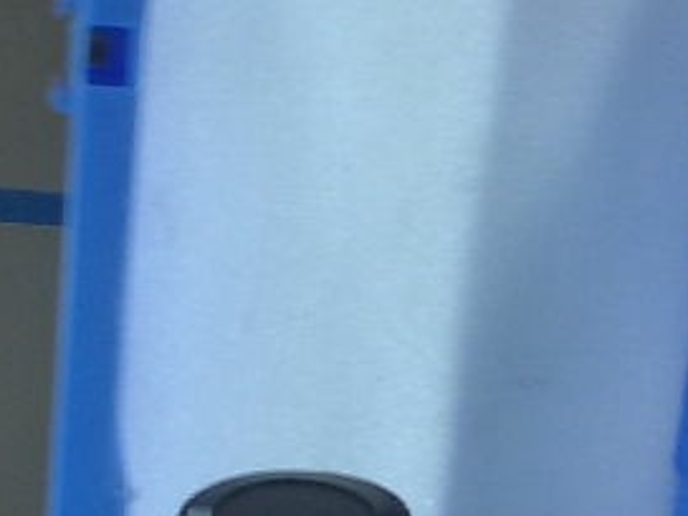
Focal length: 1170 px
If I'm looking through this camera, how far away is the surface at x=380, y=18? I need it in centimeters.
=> About 33.9cm.
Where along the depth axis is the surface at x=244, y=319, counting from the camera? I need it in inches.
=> Looks like 13.6in.
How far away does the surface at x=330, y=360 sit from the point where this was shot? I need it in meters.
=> Somewhere near 0.354m.
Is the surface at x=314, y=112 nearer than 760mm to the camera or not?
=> Yes.
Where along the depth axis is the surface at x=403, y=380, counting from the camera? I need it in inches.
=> Its depth is about 14.2in.
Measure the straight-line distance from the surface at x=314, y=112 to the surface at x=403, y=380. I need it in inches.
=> About 3.4in apart.
